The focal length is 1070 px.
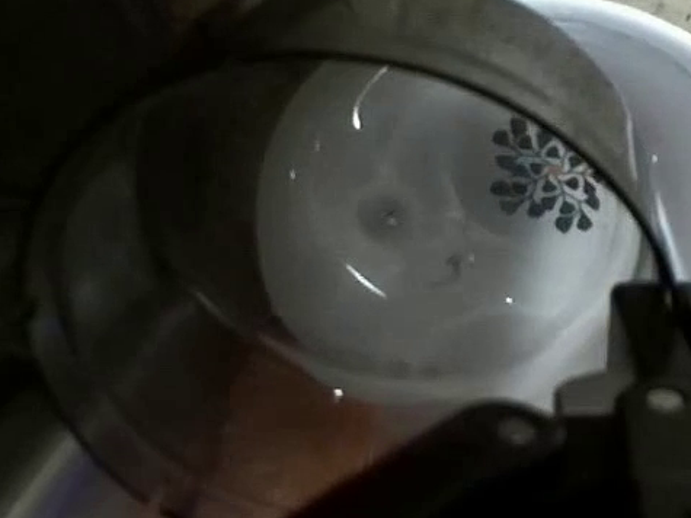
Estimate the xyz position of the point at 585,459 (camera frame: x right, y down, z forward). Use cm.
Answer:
(2.8, 2.3, 12.3)

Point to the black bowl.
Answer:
[435, 24]

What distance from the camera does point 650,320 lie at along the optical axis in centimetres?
14.8

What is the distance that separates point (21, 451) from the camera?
0.32 meters

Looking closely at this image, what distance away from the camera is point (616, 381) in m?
0.14

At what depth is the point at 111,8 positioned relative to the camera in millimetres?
323

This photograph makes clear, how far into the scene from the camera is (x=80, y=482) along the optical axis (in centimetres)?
32.2

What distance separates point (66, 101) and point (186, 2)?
5.0 centimetres

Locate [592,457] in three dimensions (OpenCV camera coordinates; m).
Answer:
(0.029, 0.023, 0.122)

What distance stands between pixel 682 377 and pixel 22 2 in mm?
256

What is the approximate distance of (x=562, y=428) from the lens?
0.410ft

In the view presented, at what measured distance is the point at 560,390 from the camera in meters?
0.14

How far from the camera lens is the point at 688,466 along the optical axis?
0.347 ft
